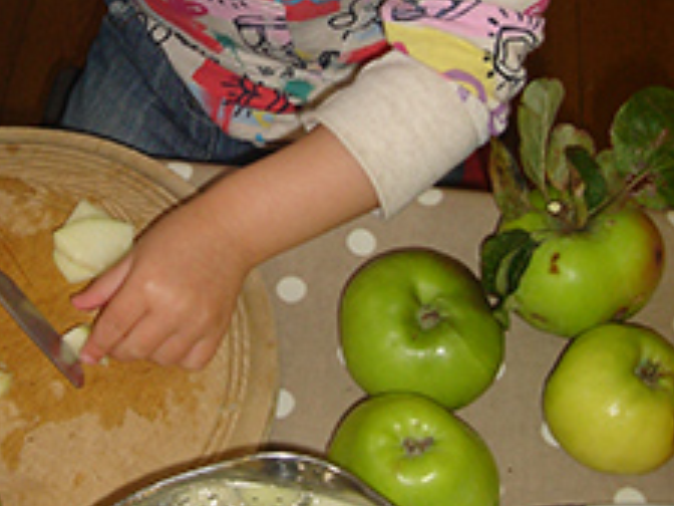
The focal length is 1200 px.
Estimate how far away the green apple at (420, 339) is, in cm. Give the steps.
Opposite edges: (337, 329), (504, 330)
True size ≈ 9.4 cm
Size in pixels = √((504 - 337)² + (330 - 329)²) = 167 px
Distance from the camera = focal length · true size / size in pixels = 1200 · 9.4 / 167 = 67.5 cm
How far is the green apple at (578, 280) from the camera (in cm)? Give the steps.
Opposite edges: (522, 275), (662, 275)
True size ≈ 8.0 cm
Size in pixels = 662 - 522 = 140 px
Distance from the camera = focal length · true size / size in pixels = 1200 · 8.0 / 140 = 68.6 cm
